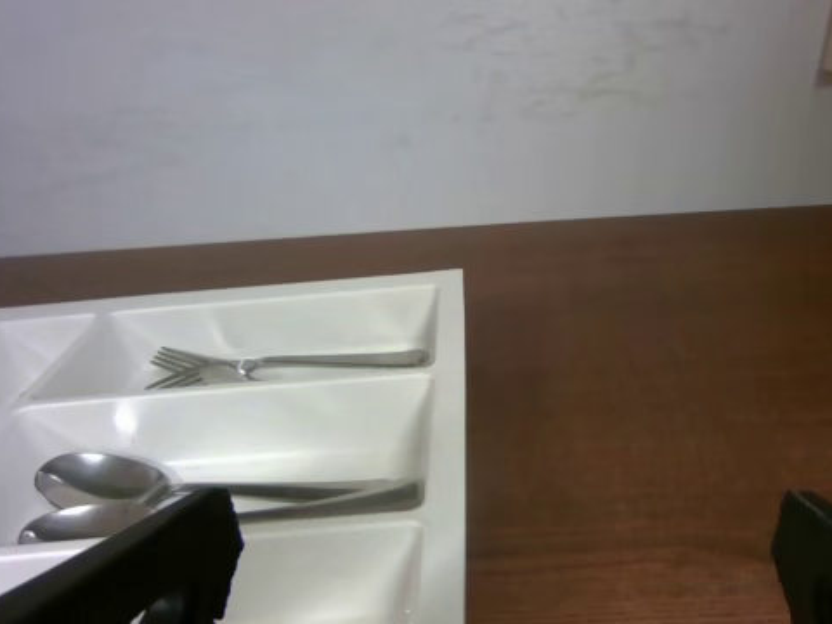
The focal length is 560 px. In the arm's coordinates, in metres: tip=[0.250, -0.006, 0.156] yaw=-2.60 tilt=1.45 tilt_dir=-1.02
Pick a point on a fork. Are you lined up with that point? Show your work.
Fork: at (175, 361)
Spot straight below the gripper: below the image
Offset right in the image: about -0.246 m
Offset up in the image: about 0.264 m
Image right, in the arm's axes = (cos(yaw), sin(yaw)) = (cos(-2.60), sin(-2.60)) = (-0.857, -0.516)
Image up, in the arm's axes = (-sin(yaw), cos(yaw)) = (0.516, -0.857)
Move = offset right * image right + offset up * image up = -0.246 * (-0.857, -0.516) + 0.264 * (0.516, -0.857) = (0.347, -0.099) m
Goal = tip + move = (0.250, -0.006) + (0.347, -0.099) = (0.597, -0.105) m
Length of the move = sqrt(0.347^2 + (-0.099)^2) = 0.361 m
Lined up (within 0.02 m)? 0.361 >= 0.02, so no
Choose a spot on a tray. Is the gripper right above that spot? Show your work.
Tray: at (51, 371)
Spot straight below the gripper: below the image
Offset right in the image: about -0.296 m
Offset up in the image: about 0.219 m
Image right, in the arm's axes = (cos(yaw), sin(yaw)) = (cos(-2.60), sin(-2.60)) = (-0.857, -0.516)
Image up, in the arm's axes = (-sin(yaw), cos(yaw)) = (0.516, -0.857)
Move = offset right * image right + offset up * image up = -0.296 * (-0.857, -0.516) + 0.219 * (0.516, -0.857) = (0.367, -0.035) m
Goal = tip + move = (0.250, -0.006) + (0.367, -0.035) = (0.617, -0.041) m
Length of the move = sqrt(0.367^2 + (-0.035)^2) = 0.369 m
Lined up (within 0.02 m)? 0.369 >= 0.02, so no
